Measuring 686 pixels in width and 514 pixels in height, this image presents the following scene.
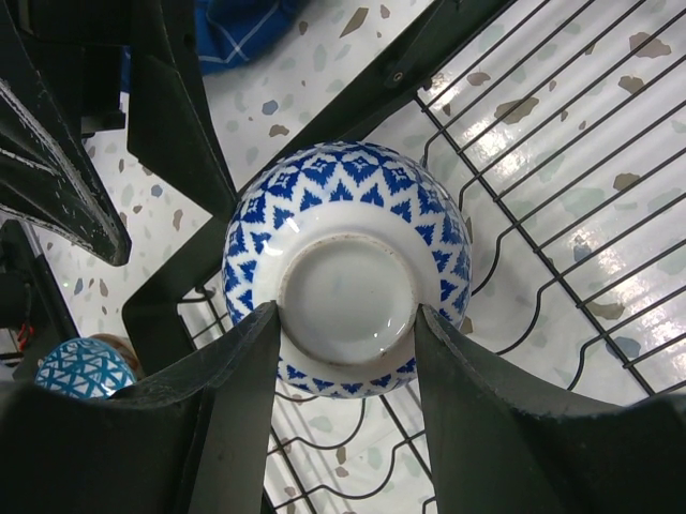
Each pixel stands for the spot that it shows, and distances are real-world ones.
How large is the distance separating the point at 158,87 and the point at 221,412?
6.34 inches

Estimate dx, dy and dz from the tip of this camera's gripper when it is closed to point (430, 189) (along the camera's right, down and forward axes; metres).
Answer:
(0.032, -0.046, 0.012)

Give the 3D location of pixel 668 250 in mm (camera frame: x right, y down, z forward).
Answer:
(164, -7, 216)

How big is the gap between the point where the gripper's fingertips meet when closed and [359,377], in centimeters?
2.4

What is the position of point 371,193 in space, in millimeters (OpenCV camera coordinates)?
(7, -25, 149)

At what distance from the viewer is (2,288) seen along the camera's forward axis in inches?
17.60

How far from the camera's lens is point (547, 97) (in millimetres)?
244

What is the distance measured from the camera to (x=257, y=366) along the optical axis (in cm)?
11.3

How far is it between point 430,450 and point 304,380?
0.055 m

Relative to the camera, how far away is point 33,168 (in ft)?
0.479

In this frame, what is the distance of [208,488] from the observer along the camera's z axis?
0.252 ft

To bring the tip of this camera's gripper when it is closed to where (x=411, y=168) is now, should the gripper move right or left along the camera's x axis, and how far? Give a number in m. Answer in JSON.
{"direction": "right", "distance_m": 0.024}

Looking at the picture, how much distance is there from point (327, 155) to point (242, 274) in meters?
0.054

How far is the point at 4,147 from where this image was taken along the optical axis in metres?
0.147

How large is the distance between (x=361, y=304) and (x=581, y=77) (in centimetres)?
19.7

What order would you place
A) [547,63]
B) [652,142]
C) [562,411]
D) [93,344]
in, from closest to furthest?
[562,411], [652,142], [547,63], [93,344]

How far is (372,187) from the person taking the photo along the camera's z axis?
150 mm

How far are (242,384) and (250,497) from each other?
31 millimetres

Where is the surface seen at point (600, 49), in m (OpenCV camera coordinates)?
(0.139, -0.119, 0.231)

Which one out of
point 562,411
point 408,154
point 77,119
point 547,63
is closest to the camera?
point 562,411

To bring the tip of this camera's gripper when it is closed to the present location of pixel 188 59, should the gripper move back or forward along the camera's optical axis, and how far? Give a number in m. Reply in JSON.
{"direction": "forward", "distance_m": 0.035}

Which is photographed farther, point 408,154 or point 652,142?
point 408,154

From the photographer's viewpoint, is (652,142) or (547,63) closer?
(652,142)

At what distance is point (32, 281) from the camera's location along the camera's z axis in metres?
0.472

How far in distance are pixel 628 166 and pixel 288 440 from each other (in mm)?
290

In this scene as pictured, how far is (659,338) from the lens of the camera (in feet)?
0.714
